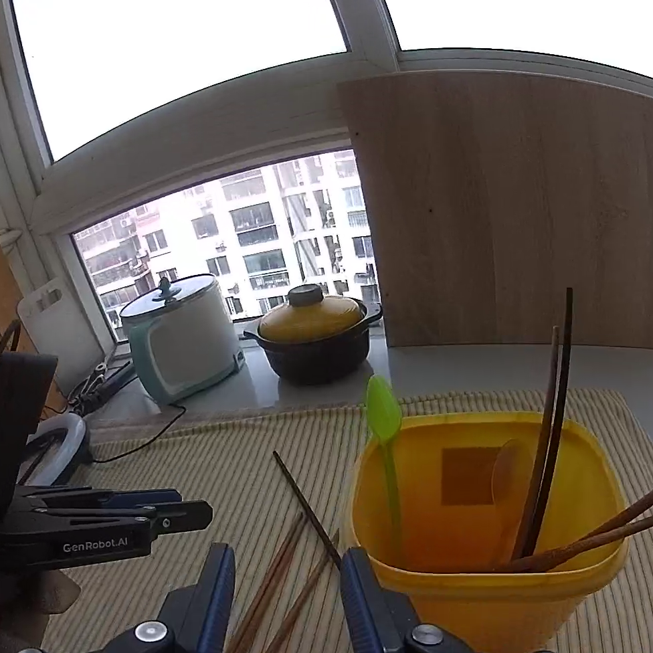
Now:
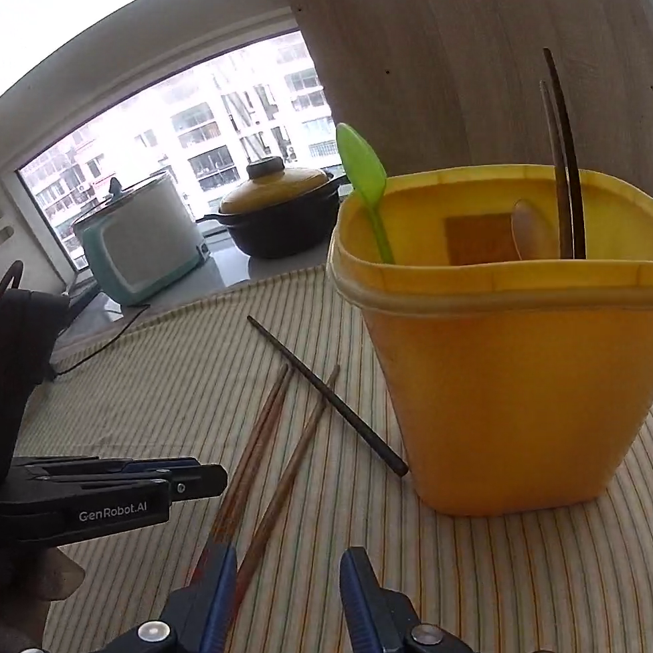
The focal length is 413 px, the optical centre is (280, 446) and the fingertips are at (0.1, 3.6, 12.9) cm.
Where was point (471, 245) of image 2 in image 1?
[461, 469]
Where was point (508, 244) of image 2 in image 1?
[489, 472]
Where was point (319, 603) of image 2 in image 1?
out of view
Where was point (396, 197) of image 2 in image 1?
[406, 432]
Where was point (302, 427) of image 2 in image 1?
[307, 575]
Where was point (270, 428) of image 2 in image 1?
[282, 571]
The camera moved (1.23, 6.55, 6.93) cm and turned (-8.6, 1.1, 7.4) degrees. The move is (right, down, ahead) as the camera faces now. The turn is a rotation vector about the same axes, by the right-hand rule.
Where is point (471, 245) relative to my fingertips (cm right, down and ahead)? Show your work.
Match in image 1: (461, 469)
Lens distortion: too large to triangulate
Depth ≈ 17.4 cm
Right of the camera ≈ 9.6 cm
Down from the camera ≈ -10.2 cm
Offset = (right, down, depth) - fingertips = (9.6, -10.2, 17.4) - (0.1, 3.6, 12.9) = (9.5, -13.8, 4.5) cm
Between the fingers? no
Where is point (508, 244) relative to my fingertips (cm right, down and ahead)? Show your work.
Match in image 1: (489, 472)
Lens distortion: too large to triangulate
Depth ≈ 16.7 cm
Right of the camera ≈ 11.5 cm
Down from the camera ≈ -10.2 cm
Offset = (right, down, depth) - fingertips = (11.5, -10.2, 16.7) - (0.1, 3.6, 12.9) = (11.4, -13.8, 3.8) cm
Between the fingers? no
